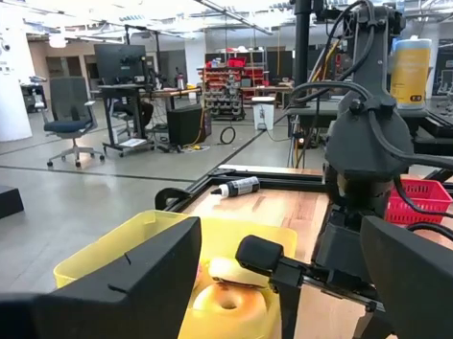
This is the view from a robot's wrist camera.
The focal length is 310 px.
I'm aiming for the bin at (129, 257): left or right from here?
left

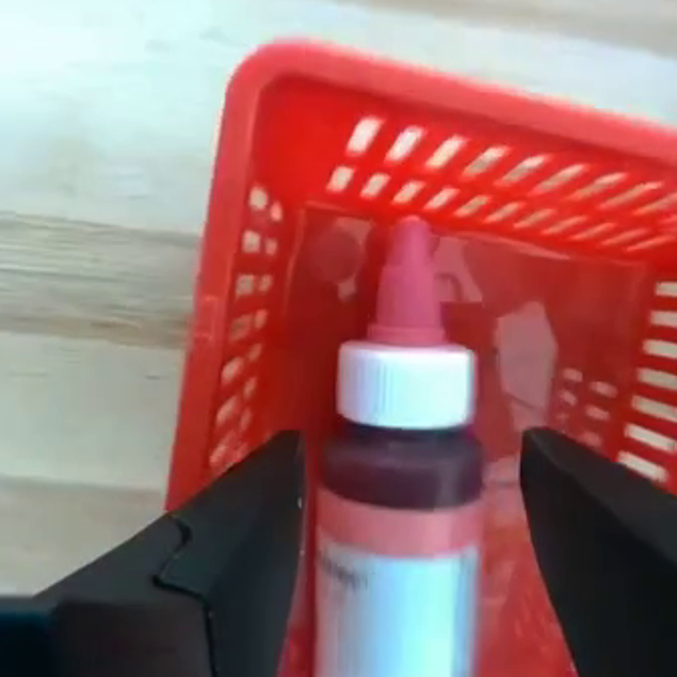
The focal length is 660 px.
I'm aiming for the red basket at (332, 238): left or right from here?
left

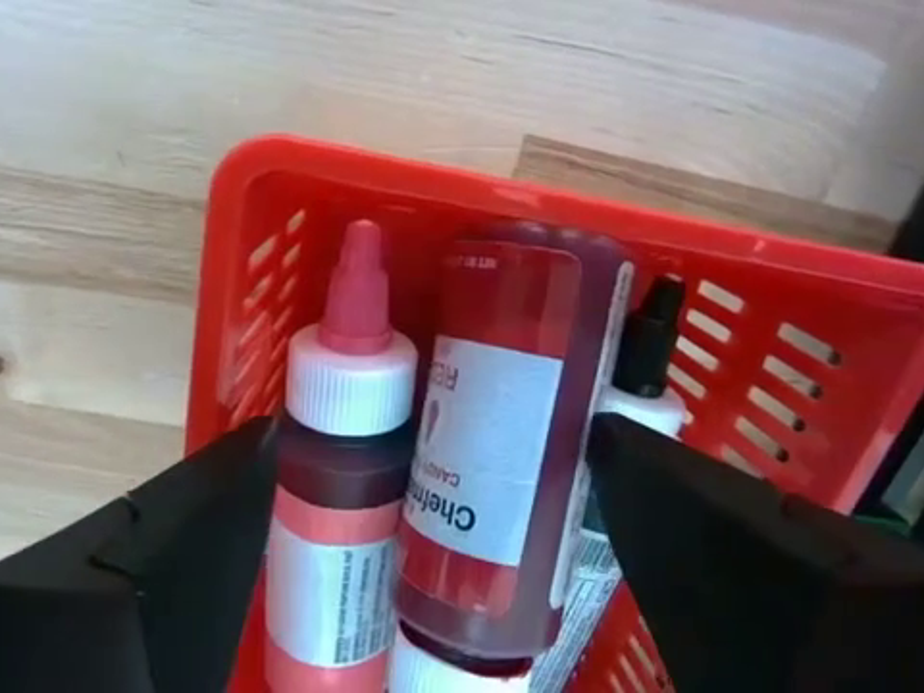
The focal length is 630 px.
I'm aiming for the white collar at (351, 393): left or right from here?
left

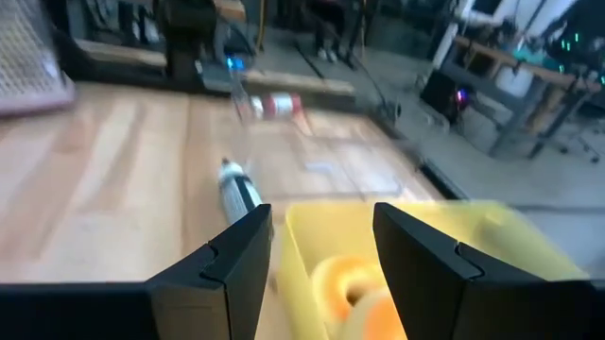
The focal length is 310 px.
I'm aiming for the yellow bin at (463, 223): left or right from here?
right

